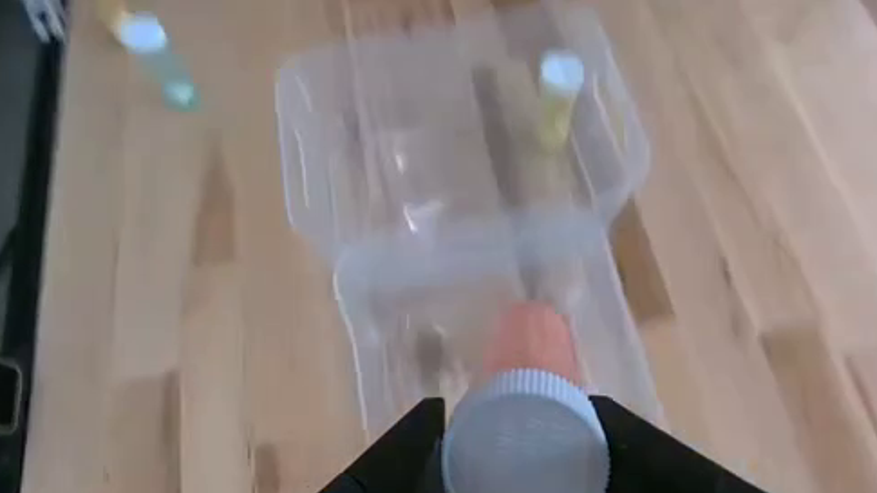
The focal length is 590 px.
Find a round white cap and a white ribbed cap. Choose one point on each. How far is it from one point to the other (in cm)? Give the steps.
Round white cap: at (141, 35), depth ≈ 38.7 cm
White ribbed cap: at (523, 445), depth ≈ 8.7 cm
Difference in the image plane ≈ 30.7 cm
Depth difference = 38.7 − 8.7 = 30.0 cm
Total distance = √(difference in the image plane² + depth difference²) = √(30.7² + 30.0²) = 42.9 cm
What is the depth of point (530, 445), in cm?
8.7
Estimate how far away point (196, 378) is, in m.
0.357
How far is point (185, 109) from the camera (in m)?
0.436
